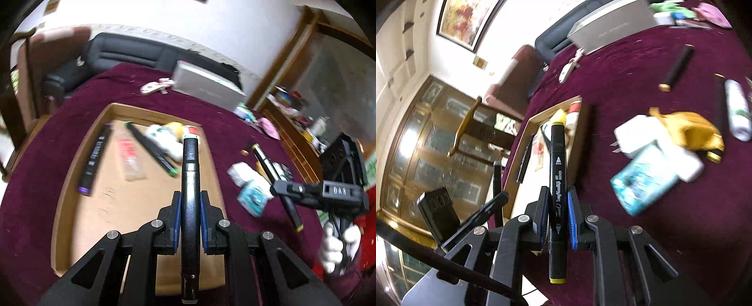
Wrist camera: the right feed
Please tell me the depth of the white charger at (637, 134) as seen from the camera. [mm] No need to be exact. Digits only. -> 170
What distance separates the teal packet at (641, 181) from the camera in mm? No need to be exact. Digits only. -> 147
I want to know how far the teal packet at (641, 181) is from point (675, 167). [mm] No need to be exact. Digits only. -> 45
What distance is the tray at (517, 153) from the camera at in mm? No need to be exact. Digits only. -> 394
